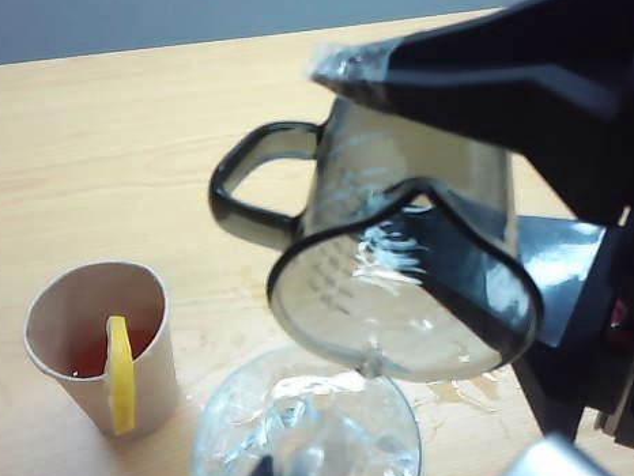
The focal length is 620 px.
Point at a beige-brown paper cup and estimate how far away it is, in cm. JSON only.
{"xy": [65, 320], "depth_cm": 35.6}
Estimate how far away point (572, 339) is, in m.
0.159
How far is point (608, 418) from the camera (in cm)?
17.7
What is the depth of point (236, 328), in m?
0.432
